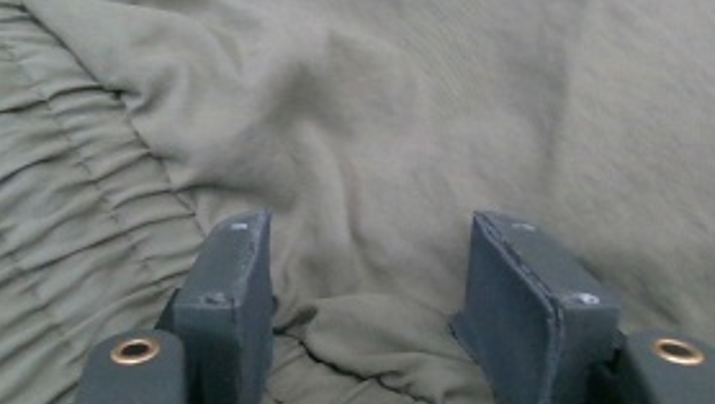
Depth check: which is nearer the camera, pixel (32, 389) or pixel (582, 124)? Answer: Pixel (32, 389).
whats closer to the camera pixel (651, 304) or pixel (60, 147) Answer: Pixel (651, 304).
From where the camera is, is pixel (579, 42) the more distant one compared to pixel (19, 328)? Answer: Yes.
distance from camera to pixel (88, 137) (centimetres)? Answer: 15.7 cm.
